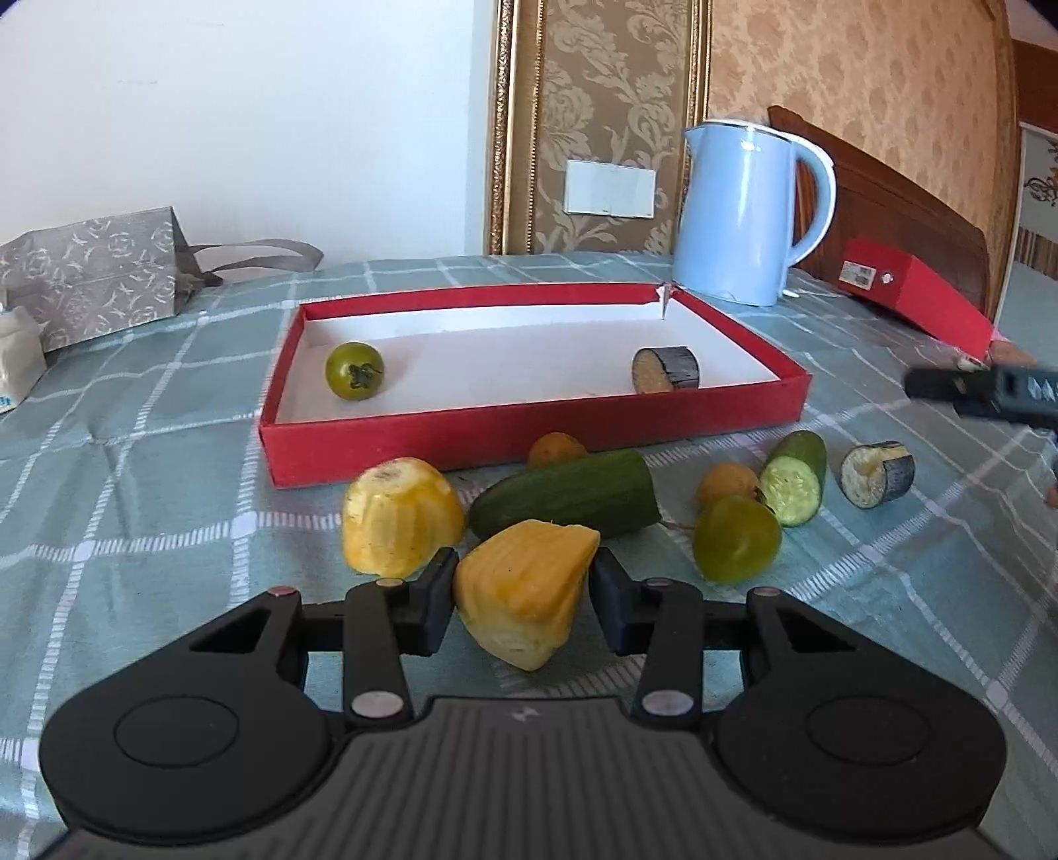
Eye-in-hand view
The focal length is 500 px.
The yellow fruit chunk at pixel (529, 563): how wide?
A) 2.0cm B) 3.4cm
B
Distance of the red tray at pixel (529, 424) relative to the yellow fruit chunk at pixel (529, 563)?
A) 40.0cm B) 10.3cm C) 16.2cm D) 25.5cm
B
Of the red tray at pixel (529, 424) and the eggplant slice at pixel (666, 369), which lies nearer to the camera?
A) the red tray B) the eggplant slice
A
Say which is nearer to the lens: the blue kettle at pixel (748, 212) or the green tomato at pixel (354, 371).
A) the blue kettle B) the green tomato
B
I'd like the distance from the camera to the long cucumber at pixel (569, 493).
A) 18.0cm B) 11.6cm
A
